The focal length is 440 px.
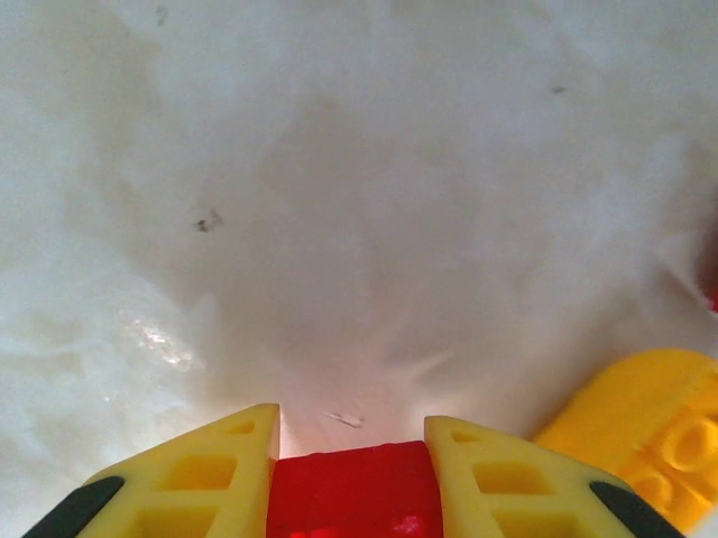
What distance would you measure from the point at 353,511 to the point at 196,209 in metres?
0.063

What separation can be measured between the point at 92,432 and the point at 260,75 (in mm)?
86

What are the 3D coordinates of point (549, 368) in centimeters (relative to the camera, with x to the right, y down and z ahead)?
(5.0, 2.4, 11.1)

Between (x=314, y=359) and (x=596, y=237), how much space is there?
0.237ft

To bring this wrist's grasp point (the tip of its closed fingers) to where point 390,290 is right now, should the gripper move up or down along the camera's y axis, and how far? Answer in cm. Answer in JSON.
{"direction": "up", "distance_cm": 3.0}

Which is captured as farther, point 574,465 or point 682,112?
point 682,112

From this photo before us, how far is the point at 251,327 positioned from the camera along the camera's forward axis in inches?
3.86

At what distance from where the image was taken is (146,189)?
0.088 m

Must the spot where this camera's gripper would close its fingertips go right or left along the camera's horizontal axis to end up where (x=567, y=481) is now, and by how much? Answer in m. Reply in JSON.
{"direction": "right", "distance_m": 0.031}

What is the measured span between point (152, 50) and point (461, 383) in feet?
0.322

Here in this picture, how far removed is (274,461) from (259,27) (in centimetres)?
7.7

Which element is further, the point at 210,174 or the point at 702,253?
the point at 702,253

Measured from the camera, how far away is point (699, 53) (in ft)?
0.313

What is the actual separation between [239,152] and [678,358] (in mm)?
103

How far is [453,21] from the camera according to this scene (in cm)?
8.7

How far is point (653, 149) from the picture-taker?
10.0 cm

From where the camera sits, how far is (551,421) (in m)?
0.116

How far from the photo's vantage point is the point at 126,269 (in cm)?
9.1

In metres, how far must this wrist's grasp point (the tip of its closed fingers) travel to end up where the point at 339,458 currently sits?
0.016

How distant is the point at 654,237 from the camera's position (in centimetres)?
10.6

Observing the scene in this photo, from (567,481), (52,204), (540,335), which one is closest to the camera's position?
(567,481)

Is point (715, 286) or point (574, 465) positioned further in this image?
point (715, 286)

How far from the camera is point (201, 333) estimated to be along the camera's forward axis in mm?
97

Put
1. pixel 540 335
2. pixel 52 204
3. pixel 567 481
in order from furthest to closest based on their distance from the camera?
pixel 540 335 > pixel 52 204 > pixel 567 481

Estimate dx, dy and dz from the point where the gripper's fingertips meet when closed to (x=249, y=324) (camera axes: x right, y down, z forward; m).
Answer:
(-0.023, -0.023, 0.004)

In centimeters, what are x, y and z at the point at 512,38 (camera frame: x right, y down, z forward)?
(3.3, -4.8, 8.9)

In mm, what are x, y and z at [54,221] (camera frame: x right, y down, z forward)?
(-59, -10, 87)
